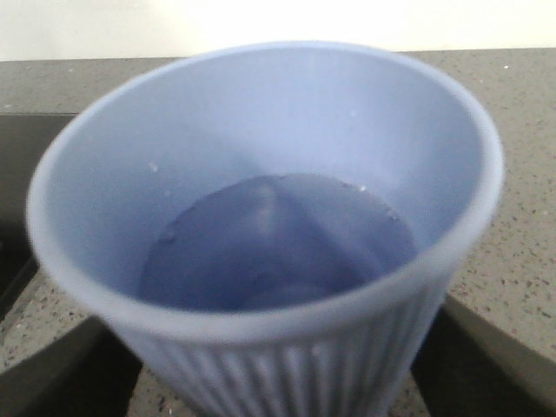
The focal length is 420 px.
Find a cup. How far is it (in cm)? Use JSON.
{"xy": [270, 226], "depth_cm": 13.1}
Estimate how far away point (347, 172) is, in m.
0.12
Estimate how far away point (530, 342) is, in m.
0.16
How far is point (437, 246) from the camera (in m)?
0.07
